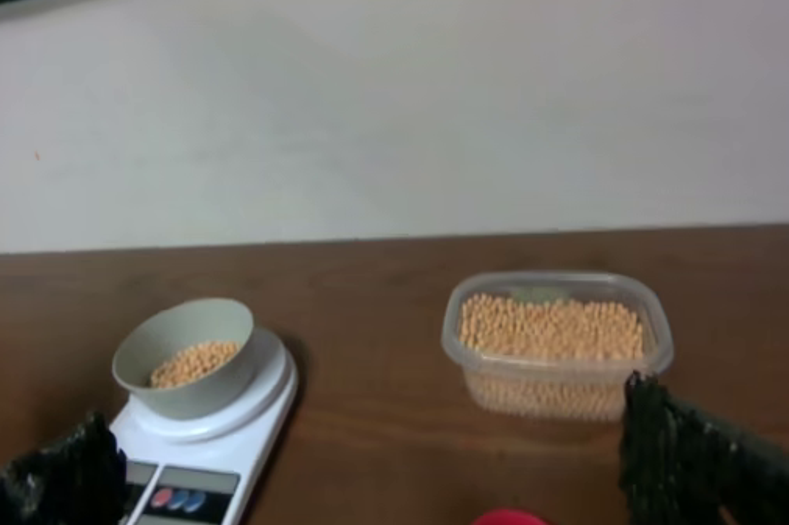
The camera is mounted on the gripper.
Let's figure out how wide the bowl at (x=197, y=321) is. Reply in plain English.
Width-wise, the bowl at (x=197, y=321) comes in at 4.6 inches.
which of the bowl at (x=197, y=321) and the scale at (x=197, y=458) does the camera see from farther away
Reply in plain English.
From the camera's viewpoint, the farther of the bowl at (x=197, y=321) and the scale at (x=197, y=458) is the bowl.
